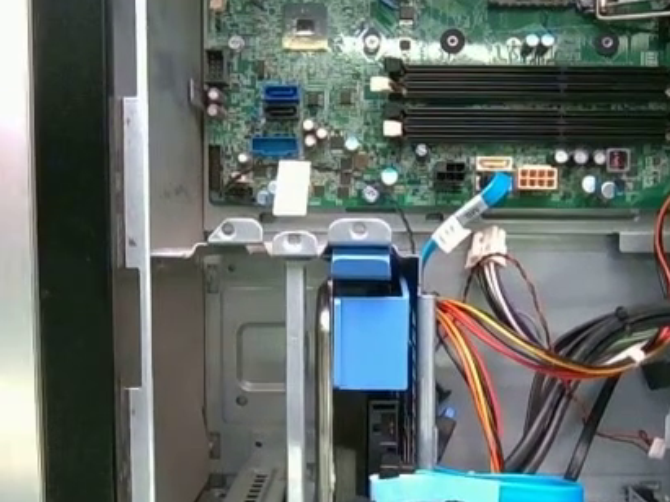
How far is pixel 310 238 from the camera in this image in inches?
7.03

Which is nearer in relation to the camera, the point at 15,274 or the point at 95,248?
the point at 95,248

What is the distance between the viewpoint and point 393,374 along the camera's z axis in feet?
0.586

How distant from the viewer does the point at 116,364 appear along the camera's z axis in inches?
6.62

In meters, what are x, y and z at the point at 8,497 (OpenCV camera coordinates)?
(-0.177, 0.134, 0.348)

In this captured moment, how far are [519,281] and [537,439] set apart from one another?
0.088 metres

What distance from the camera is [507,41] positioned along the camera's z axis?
0.314 m

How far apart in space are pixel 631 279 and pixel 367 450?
0.670 feet

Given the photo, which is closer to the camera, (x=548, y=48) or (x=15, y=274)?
(x=548, y=48)

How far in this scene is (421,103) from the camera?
12.33 inches

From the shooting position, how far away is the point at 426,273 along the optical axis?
0.329 meters

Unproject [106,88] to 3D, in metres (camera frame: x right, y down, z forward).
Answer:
(-0.057, -0.041, 0.166)

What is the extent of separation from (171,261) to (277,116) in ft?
0.484

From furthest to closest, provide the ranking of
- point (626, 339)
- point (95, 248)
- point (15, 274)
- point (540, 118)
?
point (15, 274)
point (540, 118)
point (626, 339)
point (95, 248)

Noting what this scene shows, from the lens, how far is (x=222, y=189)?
1.063 ft

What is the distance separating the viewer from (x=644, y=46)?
311 mm

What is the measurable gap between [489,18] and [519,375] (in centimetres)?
17.9

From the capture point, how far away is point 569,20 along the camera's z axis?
31.3 cm

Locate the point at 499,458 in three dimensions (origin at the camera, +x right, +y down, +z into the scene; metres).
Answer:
(0.068, 0.085, 0.258)

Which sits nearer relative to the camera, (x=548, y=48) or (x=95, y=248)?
(x=95, y=248)

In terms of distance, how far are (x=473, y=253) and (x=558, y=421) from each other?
9.0 centimetres

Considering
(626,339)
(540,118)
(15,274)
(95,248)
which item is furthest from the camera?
(15,274)

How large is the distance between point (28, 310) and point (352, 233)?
0.241 meters
